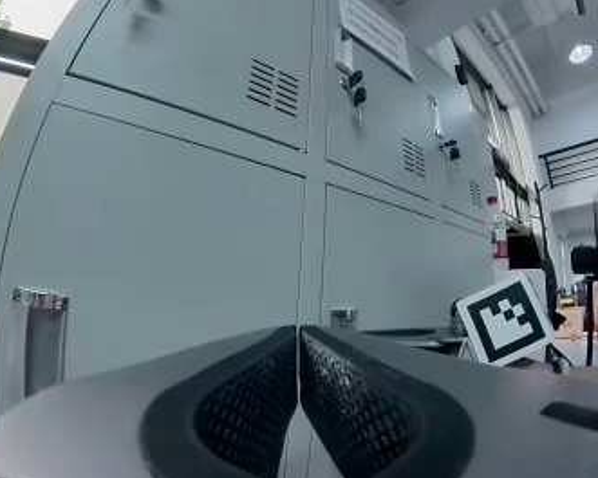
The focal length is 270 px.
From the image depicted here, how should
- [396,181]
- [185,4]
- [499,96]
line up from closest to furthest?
[185,4] → [396,181] → [499,96]

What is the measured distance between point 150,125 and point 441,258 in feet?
1.612

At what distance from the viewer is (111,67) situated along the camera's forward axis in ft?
0.620

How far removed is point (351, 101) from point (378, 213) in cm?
17.3

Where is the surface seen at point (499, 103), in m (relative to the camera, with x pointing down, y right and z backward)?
(-2.659, 4.190, -4.470)

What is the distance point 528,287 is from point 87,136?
0.389 meters

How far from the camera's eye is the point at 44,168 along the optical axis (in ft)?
0.527

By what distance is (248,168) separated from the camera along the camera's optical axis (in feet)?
0.872

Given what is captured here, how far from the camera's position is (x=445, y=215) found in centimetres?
49.9

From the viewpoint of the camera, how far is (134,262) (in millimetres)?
200

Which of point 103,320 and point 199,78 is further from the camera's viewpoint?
point 199,78

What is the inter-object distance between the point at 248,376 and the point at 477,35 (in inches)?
206.04

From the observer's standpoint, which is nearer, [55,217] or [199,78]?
[55,217]

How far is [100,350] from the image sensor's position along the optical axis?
0.179 metres

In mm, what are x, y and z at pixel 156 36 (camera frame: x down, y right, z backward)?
(-202, -147, -212)

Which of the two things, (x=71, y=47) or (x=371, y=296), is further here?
(x=371, y=296)

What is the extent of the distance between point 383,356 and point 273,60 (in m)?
0.341

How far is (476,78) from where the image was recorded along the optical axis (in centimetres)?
389.2

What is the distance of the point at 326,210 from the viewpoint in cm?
32.0

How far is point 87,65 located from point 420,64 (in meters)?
0.673

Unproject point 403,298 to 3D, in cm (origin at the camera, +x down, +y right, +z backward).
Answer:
(9.0, 15.3, -39.2)

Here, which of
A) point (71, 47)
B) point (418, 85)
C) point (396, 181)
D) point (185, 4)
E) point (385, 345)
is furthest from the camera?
point (418, 85)

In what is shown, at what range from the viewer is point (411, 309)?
40.0 cm
